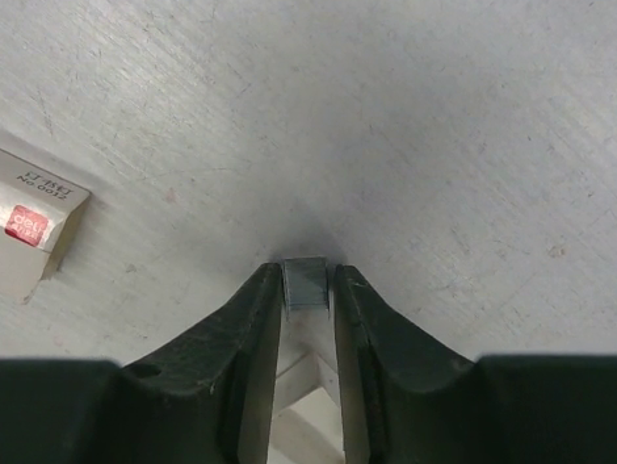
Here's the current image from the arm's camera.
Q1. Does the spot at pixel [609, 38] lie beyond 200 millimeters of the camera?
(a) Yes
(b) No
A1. (b) No

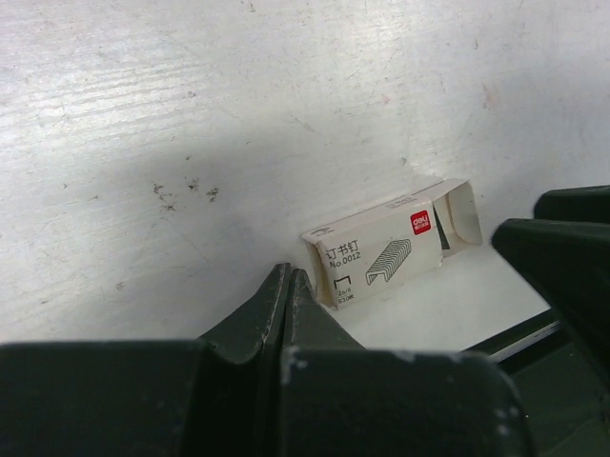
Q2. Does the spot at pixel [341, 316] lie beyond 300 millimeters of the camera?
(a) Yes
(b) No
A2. (b) No

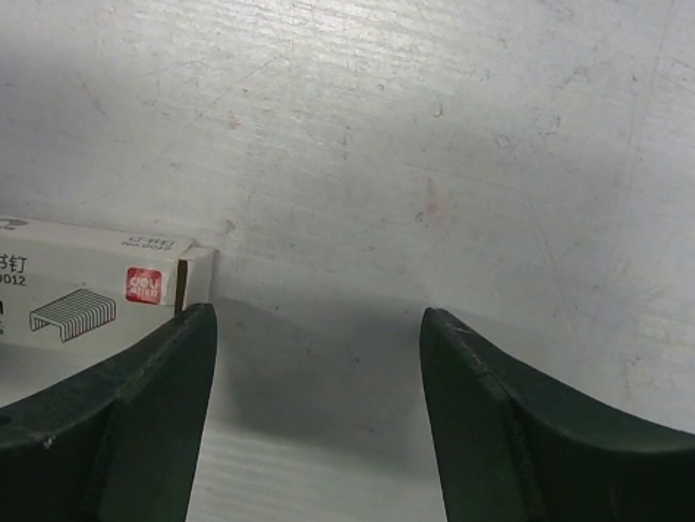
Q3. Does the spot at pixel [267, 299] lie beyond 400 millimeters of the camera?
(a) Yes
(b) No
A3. (b) No

